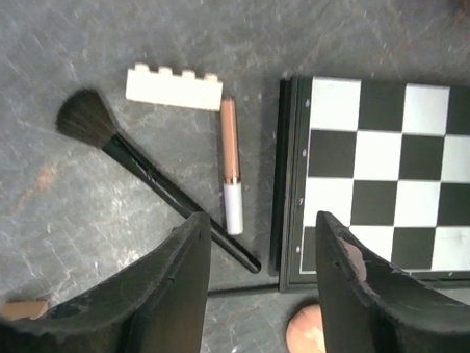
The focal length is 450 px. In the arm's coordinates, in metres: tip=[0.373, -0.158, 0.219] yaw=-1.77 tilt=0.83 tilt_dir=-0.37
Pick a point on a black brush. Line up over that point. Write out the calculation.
Black brush: pixel (83, 122)
Spot straight below the gripper: (217, 171)
Offset right in the picture ~ -0.093 m
Offset up in the picture ~ 0.038 m
Picture right, in the arm's axes = (cos(yaw), sin(yaw)) = (cos(-1.77), sin(-1.77)) = (-0.198, -0.980)
Picture up, in the arm's axes = (-sin(yaw), cos(yaw)) = (0.980, -0.198)
Move = offset right * picture right + offset up * picture up = -0.093 * (-0.198, -0.980) + 0.038 * (0.980, -0.198) = (0.056, 0.084) m
New position = tip + move = (0.373, -0.158) + (0.056, 0.084) = (0.429, -0.074) m
Length of the move = sqrt(0.056**2 + 0.084**2) = 0.101 m
Lined up already (within 0.02 m)? 0.101 >= 0.02, so no
